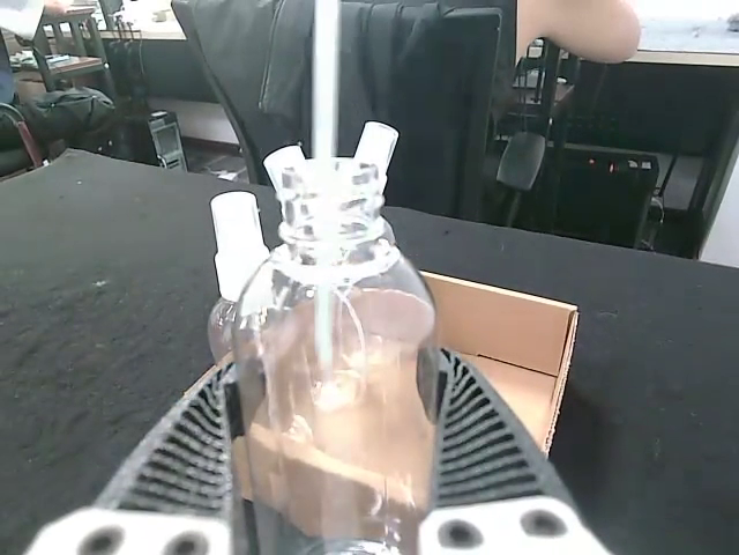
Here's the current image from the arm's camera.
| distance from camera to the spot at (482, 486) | 9cm |
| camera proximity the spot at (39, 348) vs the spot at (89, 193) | the spot at (39, 348) |
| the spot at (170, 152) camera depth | 269cm |
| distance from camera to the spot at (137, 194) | 60cm |
